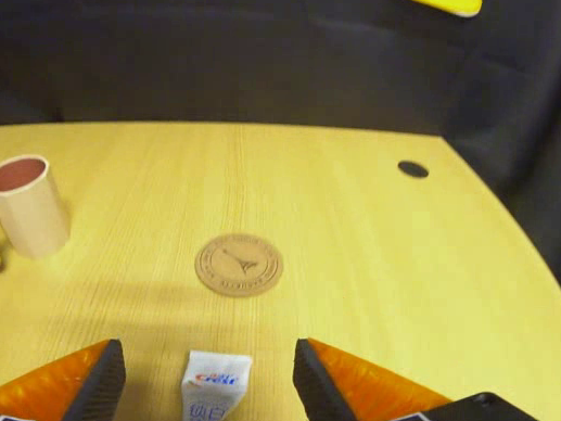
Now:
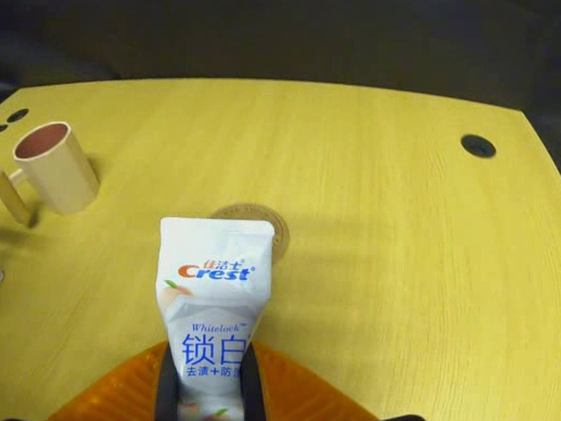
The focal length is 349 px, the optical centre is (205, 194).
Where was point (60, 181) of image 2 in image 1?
[35, 219]
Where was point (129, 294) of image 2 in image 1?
[142, 332]
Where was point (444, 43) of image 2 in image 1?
[379, 84]
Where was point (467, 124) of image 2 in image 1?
[399, 152]
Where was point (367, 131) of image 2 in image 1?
[318, 165]
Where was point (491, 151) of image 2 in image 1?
[424, 173]
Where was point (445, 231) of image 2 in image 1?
[409, 240]
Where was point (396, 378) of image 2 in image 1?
[417, 359]
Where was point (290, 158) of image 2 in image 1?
[257, 191]
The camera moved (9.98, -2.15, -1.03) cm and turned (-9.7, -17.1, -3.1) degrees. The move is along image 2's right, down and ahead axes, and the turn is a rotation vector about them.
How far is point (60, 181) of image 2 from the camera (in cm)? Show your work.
In image 1: (35, 219)
Lens distortion: too large to triangulate
Depth by eye ≈ 38.2 cm
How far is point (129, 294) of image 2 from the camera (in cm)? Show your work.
In image 1: (142, 332)
Lens distortion: too large to triangulate
Depth by eye ≈ 31.7 cm
